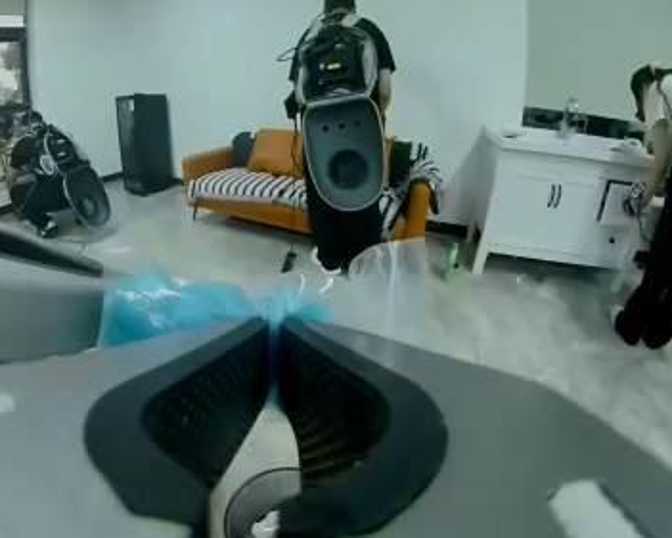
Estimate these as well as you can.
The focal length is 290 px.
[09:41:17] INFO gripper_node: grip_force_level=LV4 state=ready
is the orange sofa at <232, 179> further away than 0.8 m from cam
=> Yes.
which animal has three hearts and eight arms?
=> An octopus
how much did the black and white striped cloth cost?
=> Can't tell from the photo
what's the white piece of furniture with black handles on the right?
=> It's a cabinet with a faucet on top.
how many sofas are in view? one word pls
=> One
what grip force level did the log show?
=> The log shows a grip force level of LV4.
